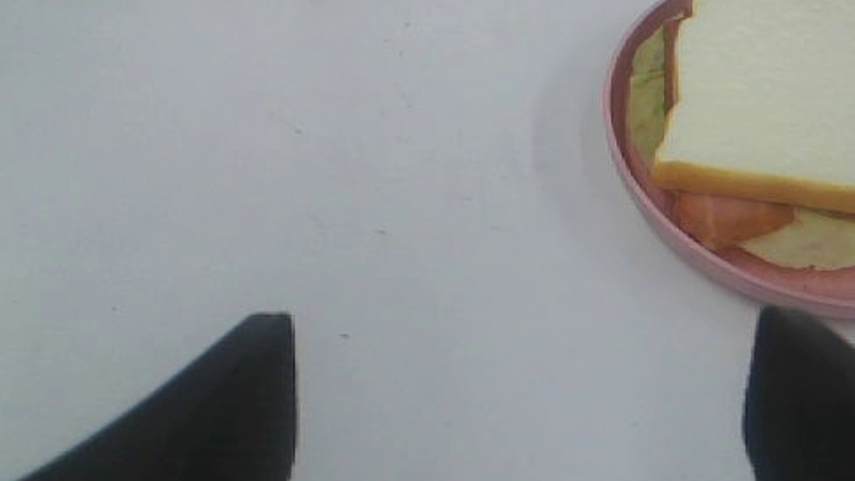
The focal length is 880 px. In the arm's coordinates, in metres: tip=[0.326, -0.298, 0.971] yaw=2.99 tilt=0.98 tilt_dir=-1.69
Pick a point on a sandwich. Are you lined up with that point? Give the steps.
Sandwich: at (786, 138)
Spot straight below the gripper: below the image
Offset right in the image ≈ 0.110 m
Offset up in the image ≈ 0.178 m
Image right, in the arm's axes = (cos(yaw), sin(yaw)) = (cos(2.99), sin(2.99)) = (-0.989, 0.151)
Image up, in the arm's axes = (-sin(yaw), cos(yaw)) = (-0.151, -0.989)
Move = offset right × image right + offset up × image up = 0.110 × (-0.989, 0.151) + 0.178 × (-0.151, -0.989) = (-0.136, -0.159) m
Target = tip + move = (0.326, -0.298) + (-0.136, -0.159) = (0.190, -0.457) m
Distance to move = √((-0.136)² + (-0.159)²) = 0.209 m
Lined up (within 0.02 m)? 0.209 ≥ 0.02, so no
